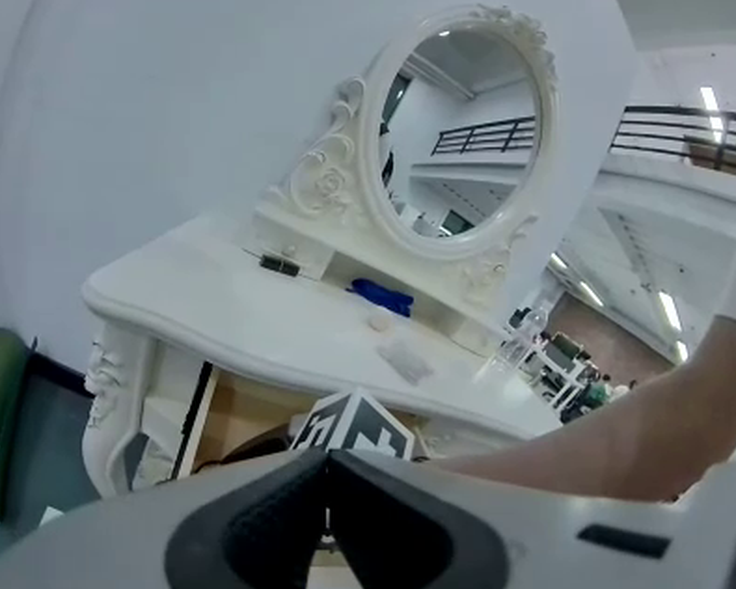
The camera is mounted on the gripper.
> Looking at this photo, what's the depth of pixel 62,282?
I'd say 51.5 centimetres.
> Pixel 515,284 is how far from the camera?
86.4 centimetres from the camera.
> Tell me whether pixel 563,194 is closer to the camera than pixel 455,429.
nope
> Which one's further back, pixel 181,230 or pixel 366,179?
Pixel 366,179 is farther.
